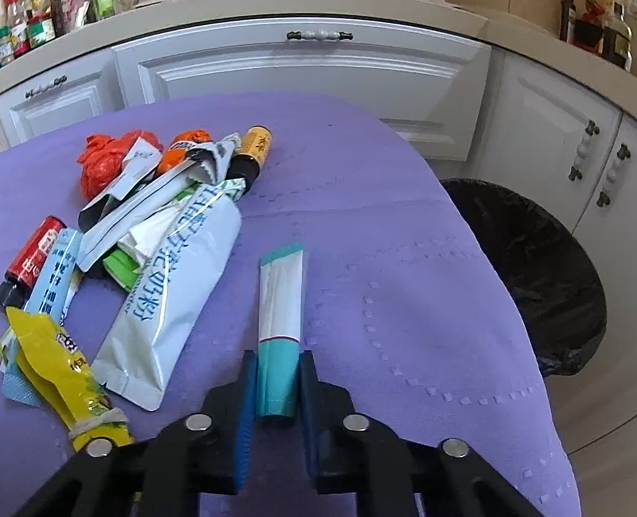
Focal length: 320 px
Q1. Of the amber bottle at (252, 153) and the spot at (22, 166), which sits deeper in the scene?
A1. spot at (22, 166)

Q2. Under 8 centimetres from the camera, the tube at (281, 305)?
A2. No.

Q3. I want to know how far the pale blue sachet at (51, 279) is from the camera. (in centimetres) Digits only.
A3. 11.0

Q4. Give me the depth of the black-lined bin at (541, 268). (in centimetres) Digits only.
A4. 36.4

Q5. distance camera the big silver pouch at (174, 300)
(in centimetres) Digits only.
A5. 12.2

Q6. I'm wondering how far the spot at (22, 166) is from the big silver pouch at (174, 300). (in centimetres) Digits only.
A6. 37.5

